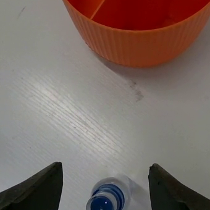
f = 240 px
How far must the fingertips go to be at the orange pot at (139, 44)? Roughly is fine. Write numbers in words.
five inches
